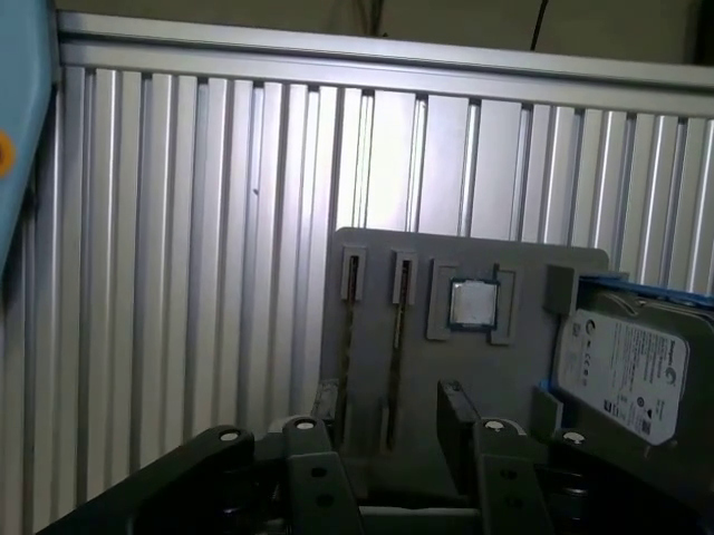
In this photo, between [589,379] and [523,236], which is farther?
[523,236]

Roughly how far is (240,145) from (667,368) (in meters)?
0.296

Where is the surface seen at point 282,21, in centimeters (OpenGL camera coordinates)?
(-5.5, 18.4, -31.9)

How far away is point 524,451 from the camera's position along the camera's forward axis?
0.105m

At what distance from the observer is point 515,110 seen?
0.321 metres

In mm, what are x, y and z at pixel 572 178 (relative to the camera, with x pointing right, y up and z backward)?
(161, 70, -327)

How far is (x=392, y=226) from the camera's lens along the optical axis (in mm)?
325

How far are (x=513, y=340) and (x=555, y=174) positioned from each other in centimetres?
12.7

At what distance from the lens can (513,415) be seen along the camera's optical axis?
1.089 feet

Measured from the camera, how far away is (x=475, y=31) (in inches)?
12.84

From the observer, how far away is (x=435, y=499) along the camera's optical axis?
33.4 cm

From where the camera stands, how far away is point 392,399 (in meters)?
0.324

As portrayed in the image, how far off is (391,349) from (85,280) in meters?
0.231

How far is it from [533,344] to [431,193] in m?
0.136

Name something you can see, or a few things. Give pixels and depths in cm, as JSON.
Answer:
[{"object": "grey holder", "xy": [526, 356], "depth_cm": 32.8}]

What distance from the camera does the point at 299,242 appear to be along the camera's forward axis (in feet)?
1.067

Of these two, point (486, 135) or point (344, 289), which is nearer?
point (344, 289)
